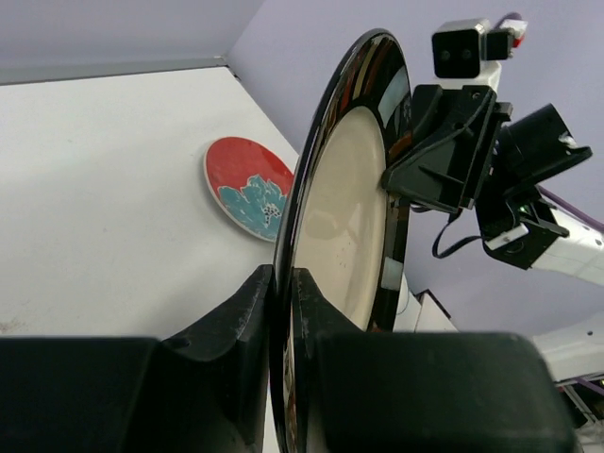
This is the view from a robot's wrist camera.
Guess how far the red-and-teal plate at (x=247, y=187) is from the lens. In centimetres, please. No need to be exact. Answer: Approx. 63 centimetres.
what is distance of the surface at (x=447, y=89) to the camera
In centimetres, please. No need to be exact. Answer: Approx. 30 centimetres.
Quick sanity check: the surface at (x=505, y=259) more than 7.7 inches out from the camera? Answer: Yes.
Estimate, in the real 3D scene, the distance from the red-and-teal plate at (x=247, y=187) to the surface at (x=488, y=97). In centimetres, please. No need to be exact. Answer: Approx. 42 centimetres.
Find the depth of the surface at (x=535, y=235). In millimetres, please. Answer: Approx. 362 millimetres.
